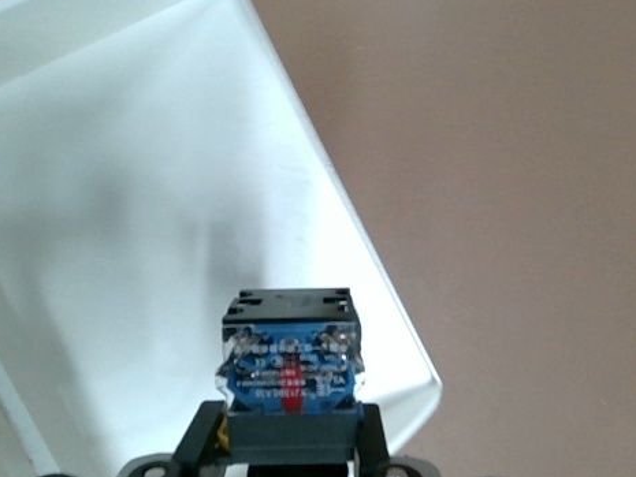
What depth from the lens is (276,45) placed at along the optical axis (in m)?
0.434

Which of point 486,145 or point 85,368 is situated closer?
point 85,368

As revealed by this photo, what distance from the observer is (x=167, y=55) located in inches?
11.72

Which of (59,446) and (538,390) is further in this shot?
(538,390)

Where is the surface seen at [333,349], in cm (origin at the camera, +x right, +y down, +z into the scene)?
(0.4, 2.8, 13.4)

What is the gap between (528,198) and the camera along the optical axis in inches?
17.48

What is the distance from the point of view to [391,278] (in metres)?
0.437

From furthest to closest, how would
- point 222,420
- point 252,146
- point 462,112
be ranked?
point 462,112 → point 252,146 → point 222,420

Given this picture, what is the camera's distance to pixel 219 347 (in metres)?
0.302

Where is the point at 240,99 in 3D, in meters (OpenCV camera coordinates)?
(-0.043, -0.078, 0.296)

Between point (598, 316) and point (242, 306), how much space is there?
398 millimetres

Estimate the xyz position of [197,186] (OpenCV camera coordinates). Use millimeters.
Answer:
(-68, -29, 300)

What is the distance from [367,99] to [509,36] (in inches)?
5.28

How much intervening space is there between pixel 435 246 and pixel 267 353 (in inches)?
12.82

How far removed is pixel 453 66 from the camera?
0.441 m

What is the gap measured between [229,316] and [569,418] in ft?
1.334

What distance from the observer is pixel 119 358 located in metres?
0.301

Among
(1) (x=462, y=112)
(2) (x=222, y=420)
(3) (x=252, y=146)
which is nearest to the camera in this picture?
(2) (x=222, y=420)

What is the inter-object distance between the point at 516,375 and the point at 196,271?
29.1 cm

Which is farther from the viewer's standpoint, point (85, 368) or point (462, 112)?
point (462, 112)

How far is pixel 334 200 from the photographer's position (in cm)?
29.7

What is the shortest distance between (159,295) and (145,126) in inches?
3.78

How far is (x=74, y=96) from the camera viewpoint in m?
0.301
